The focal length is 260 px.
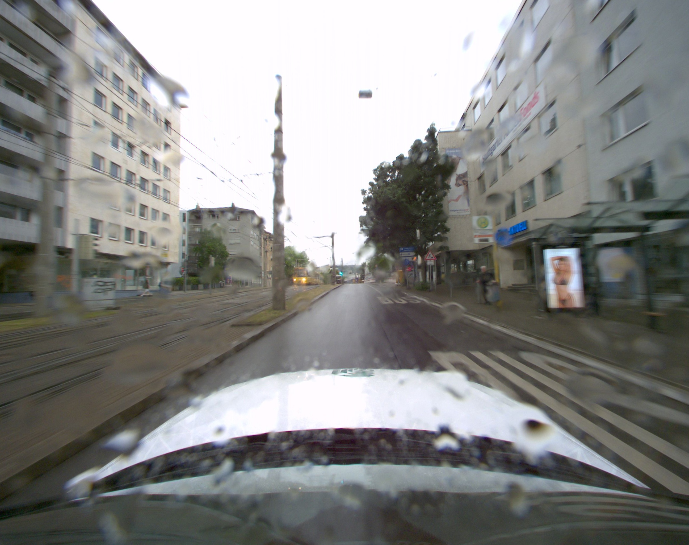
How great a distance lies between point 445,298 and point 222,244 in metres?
51.2

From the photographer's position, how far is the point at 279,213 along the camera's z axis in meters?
10.5

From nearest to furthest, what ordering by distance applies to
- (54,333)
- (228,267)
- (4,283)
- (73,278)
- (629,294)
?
(54,333), (629,294), (73,278), (4,283), (228,267)

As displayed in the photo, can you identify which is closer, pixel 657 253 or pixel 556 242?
pixel 556 242

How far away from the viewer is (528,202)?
15.5 m

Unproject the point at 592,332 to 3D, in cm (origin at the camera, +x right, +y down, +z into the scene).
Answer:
(498, 124, 527)

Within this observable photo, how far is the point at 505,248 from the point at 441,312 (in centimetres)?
1238

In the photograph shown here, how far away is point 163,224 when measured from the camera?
29226 mm

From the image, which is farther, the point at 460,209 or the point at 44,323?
the point at 460,209

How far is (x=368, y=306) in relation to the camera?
1154 cm

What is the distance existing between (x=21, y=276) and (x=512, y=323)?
29959mm

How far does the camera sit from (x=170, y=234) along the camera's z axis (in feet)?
99.7

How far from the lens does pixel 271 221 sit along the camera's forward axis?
10529 mm

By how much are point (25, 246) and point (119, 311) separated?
15.7 m

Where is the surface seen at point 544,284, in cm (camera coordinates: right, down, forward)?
(556, 38, 733)

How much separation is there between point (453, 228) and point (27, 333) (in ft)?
79.2

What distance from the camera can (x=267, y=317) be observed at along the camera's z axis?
312 inches

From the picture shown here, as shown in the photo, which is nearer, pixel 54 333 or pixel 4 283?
pixel 54 333

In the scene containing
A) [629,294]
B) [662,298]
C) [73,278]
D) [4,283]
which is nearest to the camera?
[662,298]

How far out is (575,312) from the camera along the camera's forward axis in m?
7.22

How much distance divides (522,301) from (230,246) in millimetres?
57875

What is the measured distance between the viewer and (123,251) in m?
24.1

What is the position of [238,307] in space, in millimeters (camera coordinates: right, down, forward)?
(-5111, 1650, 11835)
